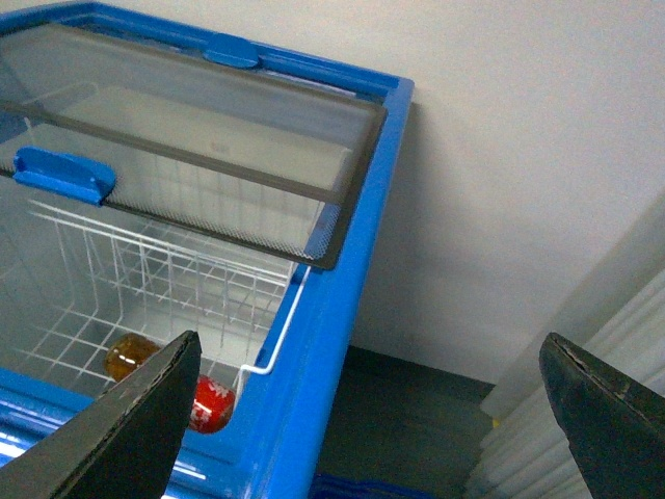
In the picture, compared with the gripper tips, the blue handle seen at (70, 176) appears higher.
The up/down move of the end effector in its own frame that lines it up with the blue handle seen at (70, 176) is 4.7 centimetres down.
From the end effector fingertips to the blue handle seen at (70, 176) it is 34.8 centimetres.
